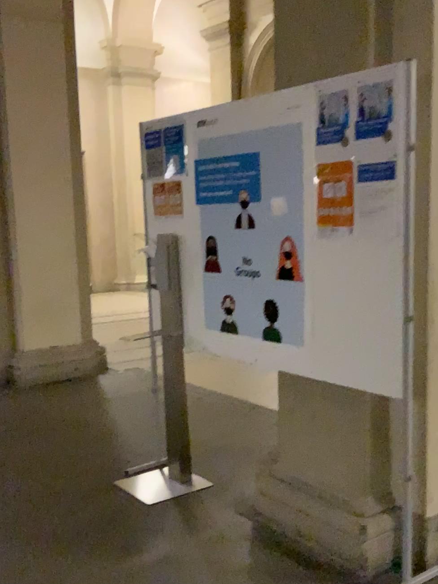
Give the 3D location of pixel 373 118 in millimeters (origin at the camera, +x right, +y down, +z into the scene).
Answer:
(562, -633, 2610)

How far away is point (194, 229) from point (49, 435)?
1.93 m

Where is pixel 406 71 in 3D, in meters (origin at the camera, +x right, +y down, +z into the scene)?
(0.69, -0.81, 2.61)

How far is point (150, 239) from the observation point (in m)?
3.84

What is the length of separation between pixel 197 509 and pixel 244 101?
6.41 ft

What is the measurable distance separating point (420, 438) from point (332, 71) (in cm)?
150

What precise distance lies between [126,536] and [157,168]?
1.84 meters

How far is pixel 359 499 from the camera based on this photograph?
9.37 feet

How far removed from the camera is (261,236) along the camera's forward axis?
3.19 m

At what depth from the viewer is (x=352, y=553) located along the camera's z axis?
2788mm

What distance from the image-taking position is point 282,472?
3.23m

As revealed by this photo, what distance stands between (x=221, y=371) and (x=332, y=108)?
243cm

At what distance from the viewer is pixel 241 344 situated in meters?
3.35

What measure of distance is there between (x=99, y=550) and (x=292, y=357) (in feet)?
3.83

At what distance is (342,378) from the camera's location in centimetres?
284

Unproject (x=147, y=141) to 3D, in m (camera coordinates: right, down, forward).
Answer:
(-0.38, -0.79, 3.82)

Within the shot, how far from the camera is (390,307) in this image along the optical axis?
265 centimetres

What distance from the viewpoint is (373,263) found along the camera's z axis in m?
2.67
